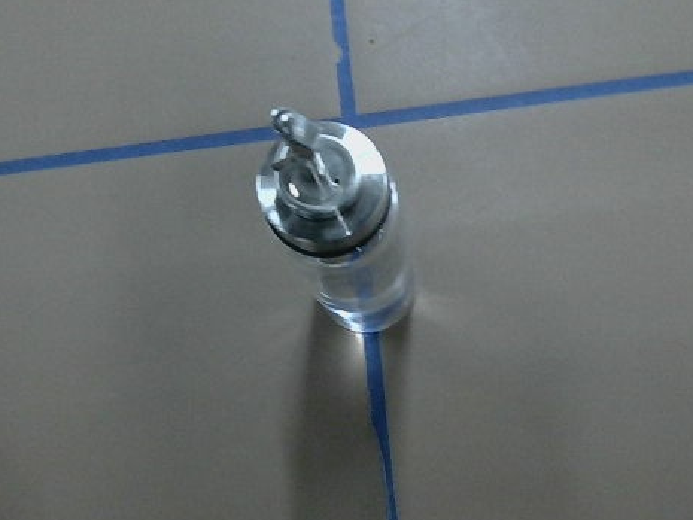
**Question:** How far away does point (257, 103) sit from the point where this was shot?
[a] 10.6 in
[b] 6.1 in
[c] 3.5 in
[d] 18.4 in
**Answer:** [d] 18.4 in

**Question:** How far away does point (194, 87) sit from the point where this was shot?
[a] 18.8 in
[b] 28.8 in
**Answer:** [a] 18.8 in

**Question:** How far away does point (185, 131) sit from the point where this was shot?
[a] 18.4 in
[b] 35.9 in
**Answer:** [a] 18.4 in

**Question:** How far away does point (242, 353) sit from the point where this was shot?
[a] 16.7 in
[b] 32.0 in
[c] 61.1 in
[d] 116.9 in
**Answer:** [a] 16.7 in

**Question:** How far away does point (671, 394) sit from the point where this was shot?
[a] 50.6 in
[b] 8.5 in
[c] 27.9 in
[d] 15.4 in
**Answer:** [d] 15.4 in

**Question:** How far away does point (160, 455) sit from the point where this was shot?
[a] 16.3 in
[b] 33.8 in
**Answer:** [a] 16.3 in

